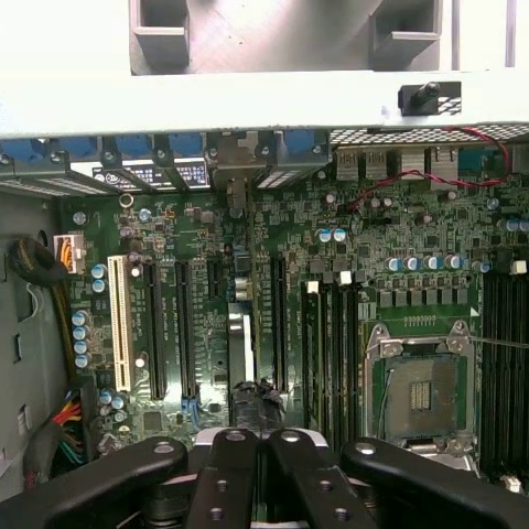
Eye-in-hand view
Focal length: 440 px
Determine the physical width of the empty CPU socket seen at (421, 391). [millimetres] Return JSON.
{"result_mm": 71}
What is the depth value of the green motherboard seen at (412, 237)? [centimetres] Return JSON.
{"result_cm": 28.6}
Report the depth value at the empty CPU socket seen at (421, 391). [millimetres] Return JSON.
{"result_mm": 295}
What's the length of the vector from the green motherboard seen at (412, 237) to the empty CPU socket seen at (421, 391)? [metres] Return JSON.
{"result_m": 0.106}
